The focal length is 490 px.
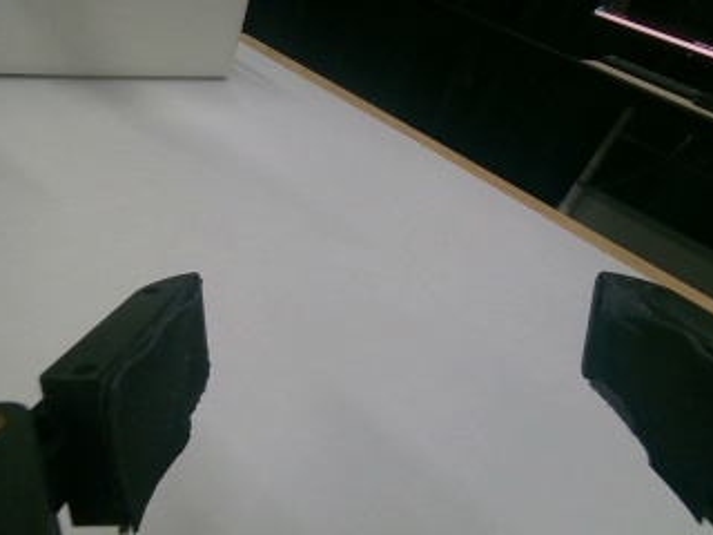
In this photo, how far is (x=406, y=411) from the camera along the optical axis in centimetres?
20.6

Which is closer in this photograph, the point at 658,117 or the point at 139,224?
the point at 139,224

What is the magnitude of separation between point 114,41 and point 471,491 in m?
0.386

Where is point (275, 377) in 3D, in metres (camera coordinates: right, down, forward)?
(-0.033, 0.045, 0.197)

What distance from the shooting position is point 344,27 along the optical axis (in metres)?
1.641

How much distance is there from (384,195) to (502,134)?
1.430 m

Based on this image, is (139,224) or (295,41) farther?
(295,41)

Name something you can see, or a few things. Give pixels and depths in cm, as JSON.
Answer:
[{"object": "white bin", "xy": [61, 39], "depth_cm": 33.5}]

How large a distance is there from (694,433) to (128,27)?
0.421 meters

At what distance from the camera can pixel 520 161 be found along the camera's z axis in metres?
1.682

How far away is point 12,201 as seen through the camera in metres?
0.229

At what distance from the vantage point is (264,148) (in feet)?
1.215

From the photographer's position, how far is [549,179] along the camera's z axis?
5.490 ft

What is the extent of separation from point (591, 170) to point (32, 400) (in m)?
1.719

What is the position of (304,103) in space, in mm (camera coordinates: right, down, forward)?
(-53, -165, 485)

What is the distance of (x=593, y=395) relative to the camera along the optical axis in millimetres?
255

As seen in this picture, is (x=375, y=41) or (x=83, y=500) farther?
(x=375, y=41)

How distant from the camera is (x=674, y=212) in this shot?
1636 mm
